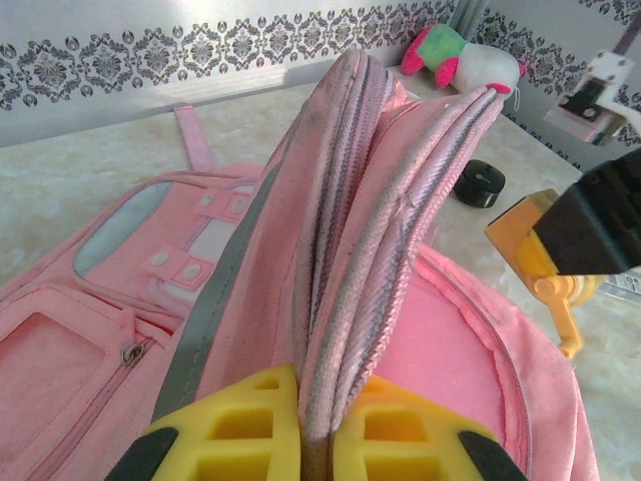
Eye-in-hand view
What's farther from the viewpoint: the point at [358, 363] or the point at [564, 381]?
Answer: The point at [564, 381].
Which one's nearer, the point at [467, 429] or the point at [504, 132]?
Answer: The point at [467, 429].
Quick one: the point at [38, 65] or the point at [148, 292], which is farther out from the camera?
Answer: The point at [38, 65].
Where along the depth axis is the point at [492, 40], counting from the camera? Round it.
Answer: Approximately 73 cm.
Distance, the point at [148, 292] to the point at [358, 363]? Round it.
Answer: Approximately 24 cm.
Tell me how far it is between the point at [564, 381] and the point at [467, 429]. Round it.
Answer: Approximately 23 cm.
